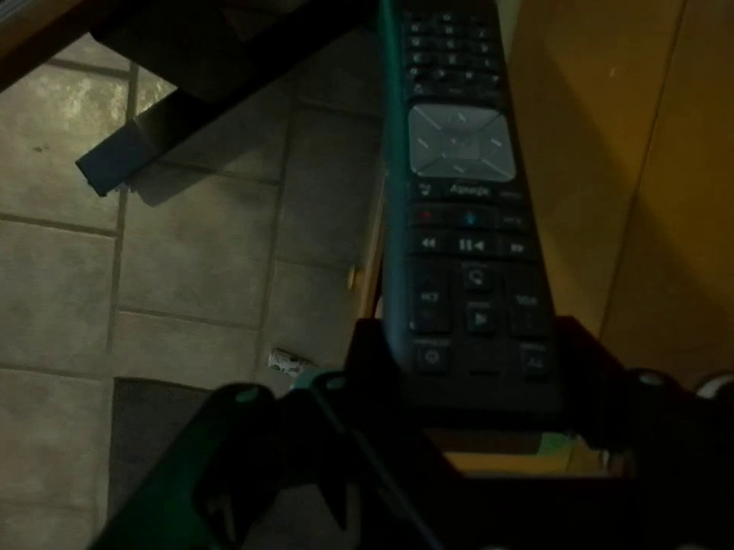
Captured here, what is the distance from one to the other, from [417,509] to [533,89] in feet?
0.855

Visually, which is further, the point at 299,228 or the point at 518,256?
the point at 299,228

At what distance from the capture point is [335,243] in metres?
1.174

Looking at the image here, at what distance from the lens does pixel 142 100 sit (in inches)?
39.71

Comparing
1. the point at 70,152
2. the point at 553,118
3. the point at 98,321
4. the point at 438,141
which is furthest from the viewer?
the point at 98,321

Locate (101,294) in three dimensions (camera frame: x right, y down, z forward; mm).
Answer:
(-550, 40, 1159)

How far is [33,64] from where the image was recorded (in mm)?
407

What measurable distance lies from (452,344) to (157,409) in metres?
1.215

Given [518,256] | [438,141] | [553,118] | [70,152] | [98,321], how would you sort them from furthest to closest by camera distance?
[98,321] → [70,152] → [553,118] → [438,141] → [518,256]

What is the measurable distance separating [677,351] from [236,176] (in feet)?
3.122

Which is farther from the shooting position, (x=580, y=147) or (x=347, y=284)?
(x=347, y=284)

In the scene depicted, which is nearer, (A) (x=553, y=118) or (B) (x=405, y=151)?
(B) (x=405, y=151)

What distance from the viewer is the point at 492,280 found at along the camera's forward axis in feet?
0.521

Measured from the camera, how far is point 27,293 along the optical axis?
114.4 cm

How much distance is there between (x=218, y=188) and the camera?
3.716 feet

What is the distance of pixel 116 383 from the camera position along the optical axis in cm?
120.2

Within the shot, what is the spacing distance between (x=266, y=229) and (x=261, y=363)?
303 millimetres

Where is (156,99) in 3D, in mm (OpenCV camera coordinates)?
(-369, -307, 983)

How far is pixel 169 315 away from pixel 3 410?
414 millimetres

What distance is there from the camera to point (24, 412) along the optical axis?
1202 mm

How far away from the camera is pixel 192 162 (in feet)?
3.654

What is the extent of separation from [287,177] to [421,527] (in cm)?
110.0

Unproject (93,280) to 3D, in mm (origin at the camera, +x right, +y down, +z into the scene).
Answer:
(-563, 12, 1153)
